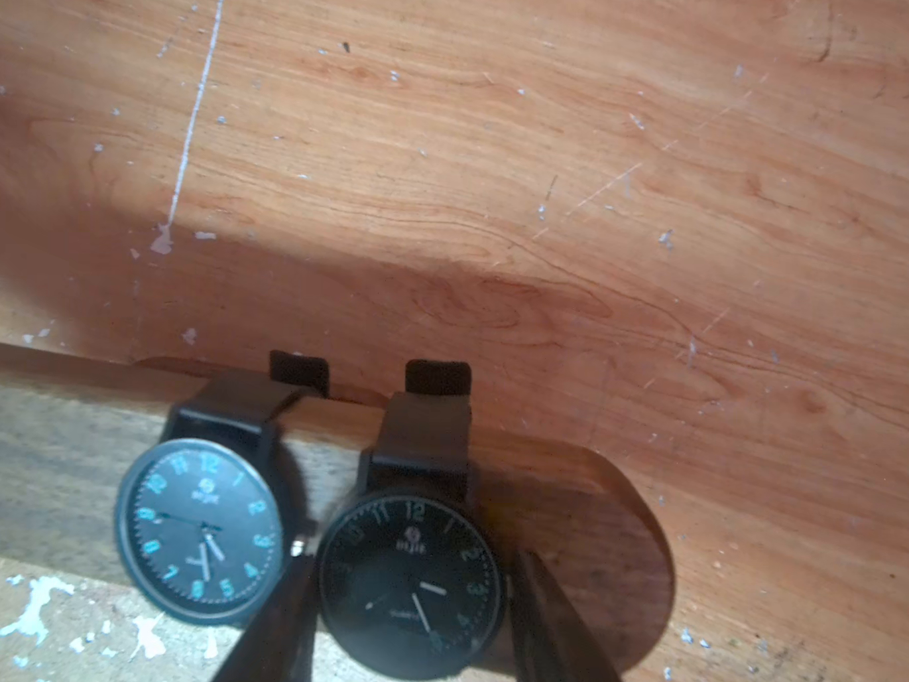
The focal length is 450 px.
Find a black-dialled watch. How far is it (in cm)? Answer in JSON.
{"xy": [410, 566], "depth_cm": 9.2}
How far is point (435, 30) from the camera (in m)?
0.237
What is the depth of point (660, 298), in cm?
19.8
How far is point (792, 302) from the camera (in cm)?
19.0
